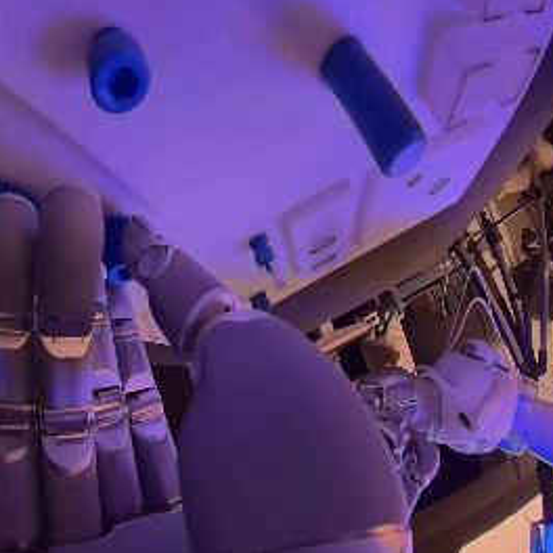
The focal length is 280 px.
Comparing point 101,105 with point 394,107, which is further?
point 394,107

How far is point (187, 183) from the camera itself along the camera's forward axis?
116mm

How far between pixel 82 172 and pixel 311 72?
0.08 meters

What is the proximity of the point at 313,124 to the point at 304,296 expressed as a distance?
28.0cm

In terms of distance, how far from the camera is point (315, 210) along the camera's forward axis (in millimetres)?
186

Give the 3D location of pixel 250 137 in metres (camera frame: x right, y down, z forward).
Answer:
(-0.008, -0.044, 0.110)

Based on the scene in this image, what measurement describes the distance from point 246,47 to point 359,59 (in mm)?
35

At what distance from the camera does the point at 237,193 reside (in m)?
0.14

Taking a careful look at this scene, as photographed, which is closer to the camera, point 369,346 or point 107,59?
point 107,59

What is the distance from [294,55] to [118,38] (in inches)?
2.15

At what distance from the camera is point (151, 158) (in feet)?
0.31

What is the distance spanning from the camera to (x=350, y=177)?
17.6 centimetres

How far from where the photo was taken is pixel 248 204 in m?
0.16

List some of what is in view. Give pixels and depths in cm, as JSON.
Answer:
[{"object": "blue cylinder", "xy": [371, 105], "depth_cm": 8.0}, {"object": "blue round peg", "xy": [116, 68], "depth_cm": 4.5}]

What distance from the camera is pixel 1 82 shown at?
0.139ft

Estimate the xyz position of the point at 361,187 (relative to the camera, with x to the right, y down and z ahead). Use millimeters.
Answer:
(58, -49, 193)

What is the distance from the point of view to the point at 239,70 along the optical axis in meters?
0.08

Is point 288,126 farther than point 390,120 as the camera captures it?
Yes
